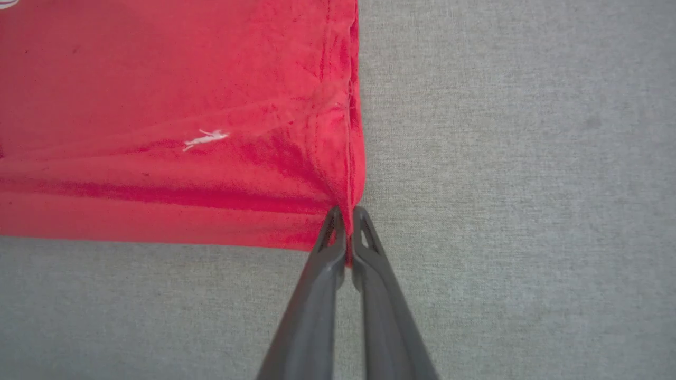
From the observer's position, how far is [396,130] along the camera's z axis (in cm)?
15.0

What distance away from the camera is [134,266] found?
161 millimetres

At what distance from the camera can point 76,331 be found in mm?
162

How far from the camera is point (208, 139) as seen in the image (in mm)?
145

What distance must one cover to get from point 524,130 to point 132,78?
249mm

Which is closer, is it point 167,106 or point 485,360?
point 485,360

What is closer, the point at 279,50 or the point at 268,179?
the point at 268,179

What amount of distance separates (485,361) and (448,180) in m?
0.094

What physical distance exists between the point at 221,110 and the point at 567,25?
21.4cm

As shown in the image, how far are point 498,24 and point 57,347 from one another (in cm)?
35.3

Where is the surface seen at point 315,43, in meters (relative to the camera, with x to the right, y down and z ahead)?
(-0.014, -0.088, 0.156)

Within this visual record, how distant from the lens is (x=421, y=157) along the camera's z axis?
146mm

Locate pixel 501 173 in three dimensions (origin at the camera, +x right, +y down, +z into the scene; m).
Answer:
(0.089, -0.008, 0.140)

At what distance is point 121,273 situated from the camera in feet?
0.531

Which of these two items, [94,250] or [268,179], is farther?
[94,250]

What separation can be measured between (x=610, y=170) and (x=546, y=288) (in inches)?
2.89

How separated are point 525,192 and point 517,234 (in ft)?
0.075

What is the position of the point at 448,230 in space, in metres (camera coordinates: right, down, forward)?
(0.059, 0.022, 0.139)

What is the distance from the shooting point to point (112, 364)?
0.515 feet

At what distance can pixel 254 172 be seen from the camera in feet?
0.452

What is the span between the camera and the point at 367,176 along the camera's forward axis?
0.149m
